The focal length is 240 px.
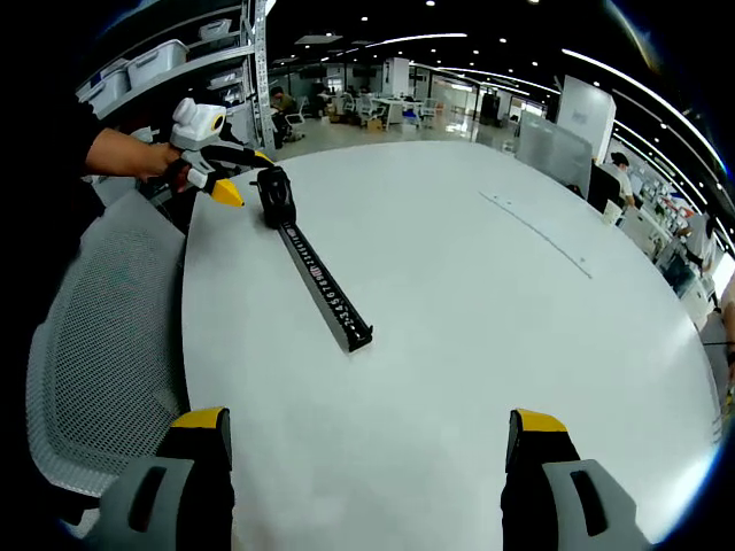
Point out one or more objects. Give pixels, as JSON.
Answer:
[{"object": "grey mesh chair", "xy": [105, 346]}]

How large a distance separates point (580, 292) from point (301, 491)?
0.41 meters

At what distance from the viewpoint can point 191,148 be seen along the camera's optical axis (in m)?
0.22

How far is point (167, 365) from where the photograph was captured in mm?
191

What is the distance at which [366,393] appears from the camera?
18.7 cm

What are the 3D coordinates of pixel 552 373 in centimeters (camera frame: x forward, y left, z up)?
(18.9, -18.7, -8.3)

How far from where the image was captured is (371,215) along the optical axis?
35.4 cm

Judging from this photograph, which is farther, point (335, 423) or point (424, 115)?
point (424, 115)

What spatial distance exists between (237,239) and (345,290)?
0.20 meters

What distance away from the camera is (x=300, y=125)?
3785 mm

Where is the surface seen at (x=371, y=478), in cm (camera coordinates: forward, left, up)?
(14.1, -0.1, -13.7)

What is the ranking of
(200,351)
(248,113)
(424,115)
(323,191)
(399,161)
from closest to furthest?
1. (200,351)
2. (323,191)
3. (399,161)
4. (248,113)
5. (424,115)

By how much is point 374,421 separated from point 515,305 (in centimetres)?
19.8

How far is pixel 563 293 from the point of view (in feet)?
0.85

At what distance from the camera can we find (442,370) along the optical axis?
200mm

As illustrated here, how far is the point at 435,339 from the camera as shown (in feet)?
0.72

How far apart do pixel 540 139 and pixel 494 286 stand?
3.414ft

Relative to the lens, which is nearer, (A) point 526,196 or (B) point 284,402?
(B) point 284,402
